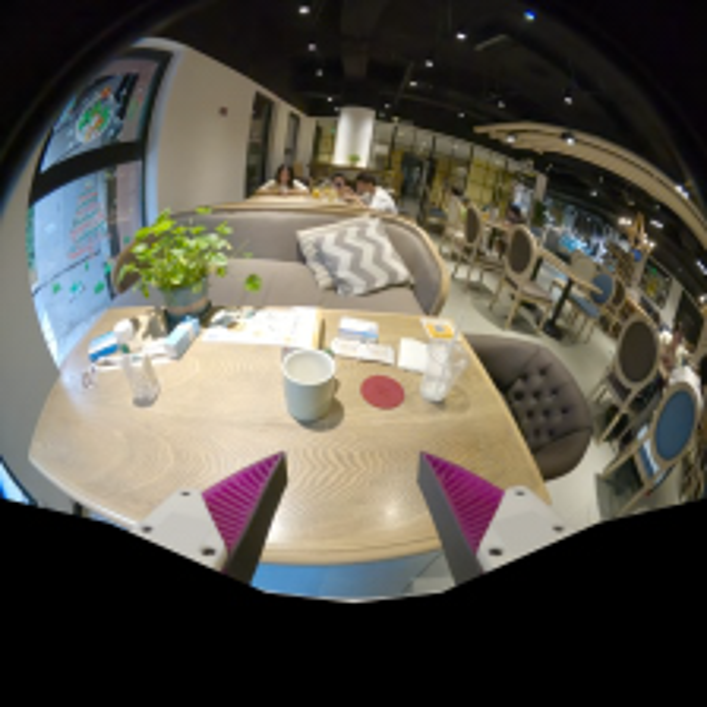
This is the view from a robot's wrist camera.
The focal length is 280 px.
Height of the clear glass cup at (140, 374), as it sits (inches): 4.0
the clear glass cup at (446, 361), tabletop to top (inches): 4.2
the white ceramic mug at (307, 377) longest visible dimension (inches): 4.7
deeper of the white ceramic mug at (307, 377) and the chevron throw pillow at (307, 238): chevron throw pillow
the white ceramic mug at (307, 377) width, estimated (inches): 2.7
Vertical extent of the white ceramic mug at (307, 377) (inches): 3.8
